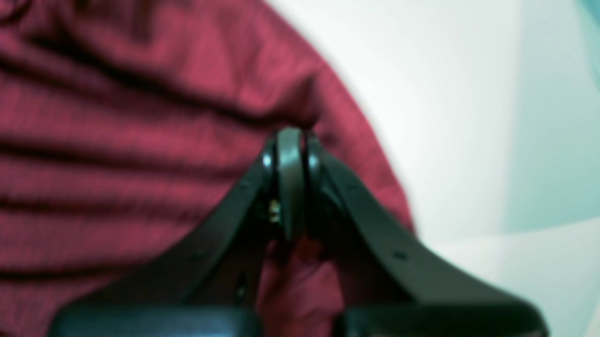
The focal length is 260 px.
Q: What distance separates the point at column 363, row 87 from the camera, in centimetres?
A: Along the camera's viewing axis, the point at column 363, row 87 is 14.7 cm out.
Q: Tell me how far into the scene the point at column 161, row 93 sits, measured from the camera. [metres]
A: The camera sees the point at column 161, row 93 at a depth of 0.119 m.
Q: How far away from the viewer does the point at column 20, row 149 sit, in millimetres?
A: Measured from the camera, the point at column 20, row 149 is 100 mm away.
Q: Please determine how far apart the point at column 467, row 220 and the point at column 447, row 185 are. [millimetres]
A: The actual distance between the point at column 467, row 220 and the point at column 447, row 185 is close to 23 mm.
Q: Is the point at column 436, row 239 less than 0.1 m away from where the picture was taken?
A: No.
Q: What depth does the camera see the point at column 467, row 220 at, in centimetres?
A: Seen from the camera, the point at column 467, row 220 lies at a depth of 15.0 cm.
